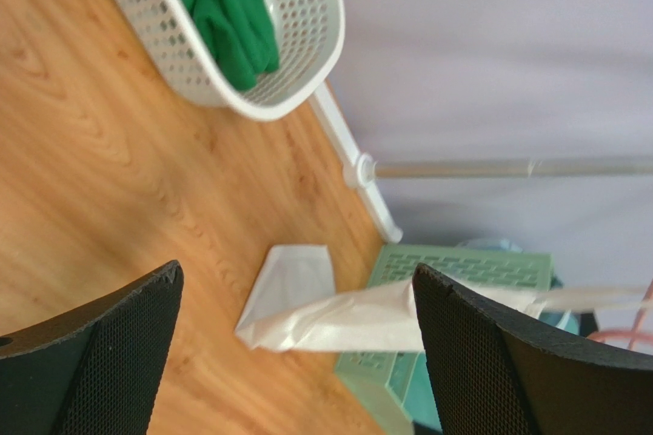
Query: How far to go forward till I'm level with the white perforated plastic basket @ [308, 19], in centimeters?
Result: It's 38.5 centimeters.
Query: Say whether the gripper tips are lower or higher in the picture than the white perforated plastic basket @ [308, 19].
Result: In the picture, the gripper tips appear lower than the white perforated plastic basket @ [308, 19].
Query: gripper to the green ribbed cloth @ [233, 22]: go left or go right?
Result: Looks like left.
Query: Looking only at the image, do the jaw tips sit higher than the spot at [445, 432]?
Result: Yes.
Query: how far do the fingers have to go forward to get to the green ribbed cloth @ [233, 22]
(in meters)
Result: Roughly 0.272 meters.
